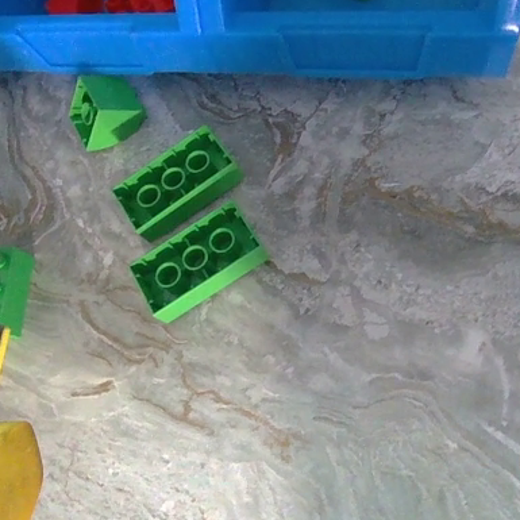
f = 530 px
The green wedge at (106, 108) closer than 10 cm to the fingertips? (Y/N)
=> N
